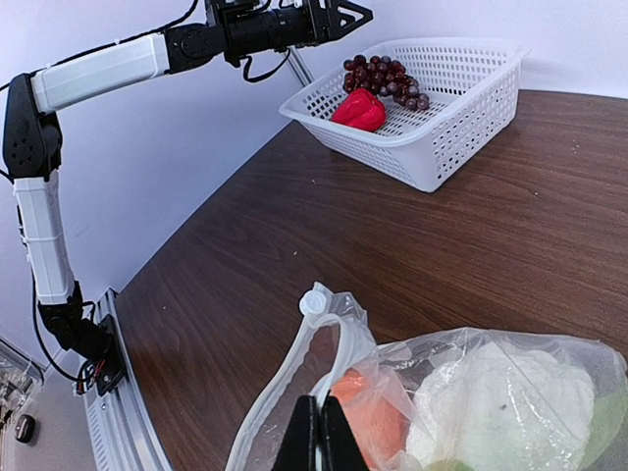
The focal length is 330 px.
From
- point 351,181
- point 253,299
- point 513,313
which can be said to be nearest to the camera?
point 513,313

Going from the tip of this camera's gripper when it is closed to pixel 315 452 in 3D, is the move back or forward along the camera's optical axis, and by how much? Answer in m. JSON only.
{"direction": "back", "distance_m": 0.024}

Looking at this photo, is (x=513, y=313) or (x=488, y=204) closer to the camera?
(x=513, y=313)

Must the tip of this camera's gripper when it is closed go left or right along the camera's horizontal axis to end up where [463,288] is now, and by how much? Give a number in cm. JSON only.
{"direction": "right", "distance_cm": 12.7}

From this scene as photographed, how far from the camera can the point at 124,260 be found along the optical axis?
676mm

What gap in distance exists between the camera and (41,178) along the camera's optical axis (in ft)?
1.04

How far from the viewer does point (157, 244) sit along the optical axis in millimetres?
718

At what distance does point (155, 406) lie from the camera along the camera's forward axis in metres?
0.35

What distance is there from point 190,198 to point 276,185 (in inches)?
10.78

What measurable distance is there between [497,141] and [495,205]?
119 millimetres

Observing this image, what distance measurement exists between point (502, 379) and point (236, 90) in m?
0.78

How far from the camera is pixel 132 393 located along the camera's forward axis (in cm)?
38.3

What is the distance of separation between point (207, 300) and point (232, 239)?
11.8cm

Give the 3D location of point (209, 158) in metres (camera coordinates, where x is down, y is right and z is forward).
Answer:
(-0.176, -0.256, 0.738)

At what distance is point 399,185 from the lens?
1.368 ft

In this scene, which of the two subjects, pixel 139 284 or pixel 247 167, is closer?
pixel 139 284

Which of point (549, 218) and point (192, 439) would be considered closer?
point (549, 218)

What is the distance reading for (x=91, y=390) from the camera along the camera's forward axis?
1.408ft

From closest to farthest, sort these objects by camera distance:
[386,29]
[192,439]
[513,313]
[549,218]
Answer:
[513,313], [549,218], [192,439], [386,29]

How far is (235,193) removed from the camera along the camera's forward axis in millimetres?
643

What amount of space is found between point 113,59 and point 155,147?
1.205ft

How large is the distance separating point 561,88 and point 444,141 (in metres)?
0.29

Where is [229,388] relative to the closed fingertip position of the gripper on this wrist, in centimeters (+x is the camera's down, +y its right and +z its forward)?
(11.2, -9.8, 23.2)

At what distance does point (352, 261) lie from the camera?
368 mm

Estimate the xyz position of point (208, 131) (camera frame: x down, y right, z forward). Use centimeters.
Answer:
(-23.5, -25.5, 71.7)

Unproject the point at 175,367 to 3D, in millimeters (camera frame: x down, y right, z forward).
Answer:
(175, -188, 383)

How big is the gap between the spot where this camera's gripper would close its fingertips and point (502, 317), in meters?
0.21
